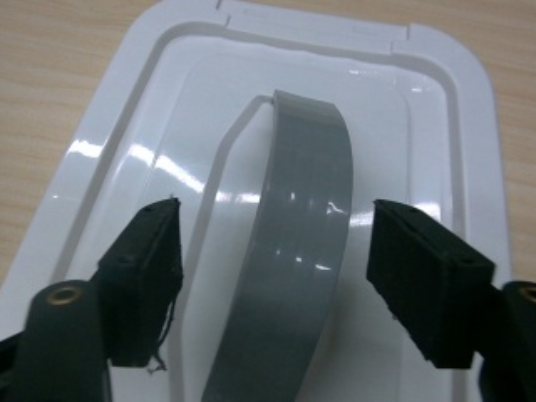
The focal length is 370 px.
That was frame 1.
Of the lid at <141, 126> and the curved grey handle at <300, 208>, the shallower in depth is the curved grey handle.
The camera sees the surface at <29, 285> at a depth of 12.7 cm.
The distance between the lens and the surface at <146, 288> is 6.6 cm.
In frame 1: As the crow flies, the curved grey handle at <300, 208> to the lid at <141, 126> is 9.3 cm.
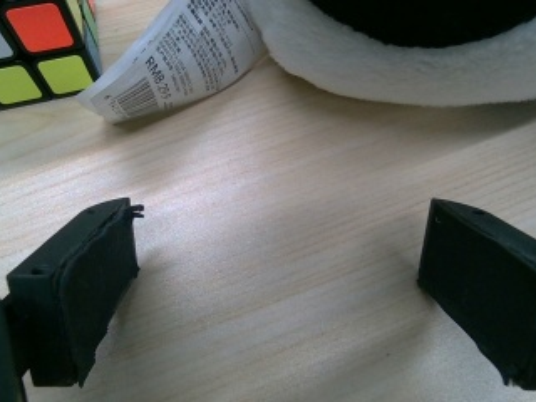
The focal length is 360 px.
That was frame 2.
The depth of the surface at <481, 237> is 7.4 cm.
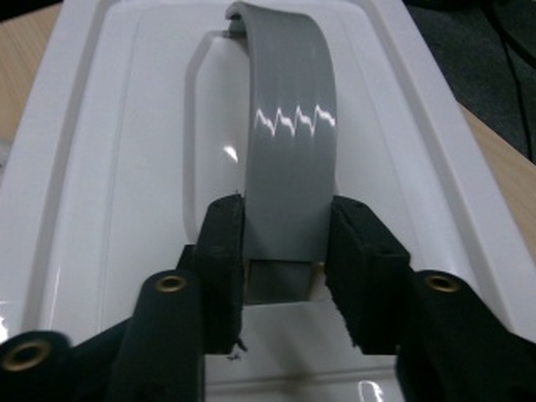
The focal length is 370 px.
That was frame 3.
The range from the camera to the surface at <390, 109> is 22.2 cm.
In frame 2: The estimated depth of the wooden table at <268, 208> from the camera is 11.5 cm.
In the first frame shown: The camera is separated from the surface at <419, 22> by 19.4 cm.
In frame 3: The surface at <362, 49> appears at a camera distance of 24.9 cm.
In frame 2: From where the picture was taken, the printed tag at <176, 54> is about 11.2 cm away.
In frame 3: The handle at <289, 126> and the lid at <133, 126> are 12.2 cm apart.
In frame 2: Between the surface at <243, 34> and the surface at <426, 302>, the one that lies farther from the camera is the surface at <243, 34>.
